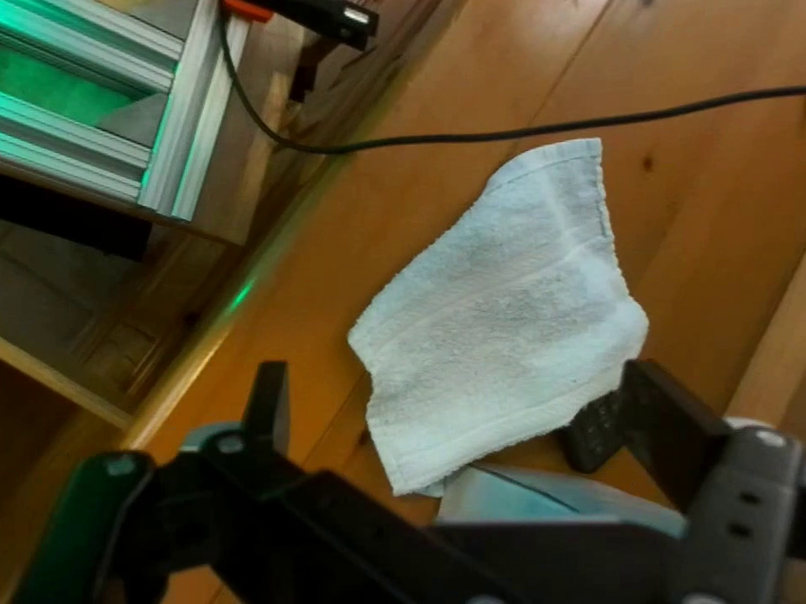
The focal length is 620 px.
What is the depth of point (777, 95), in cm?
51.5
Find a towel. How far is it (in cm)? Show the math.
Position in the image: (497, 319)
Edges: (448, 229), (557, 428)
Size in pixels = sqrt((557 - 448)^2 + (428 - 229)^2) = 227 px
True size: about 13.7 cm
Depth = focal length * true size / size in pixels = 620 * 13.7 / 227 = 37.4 cm
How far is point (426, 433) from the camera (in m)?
0.364
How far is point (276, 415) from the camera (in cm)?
13.0
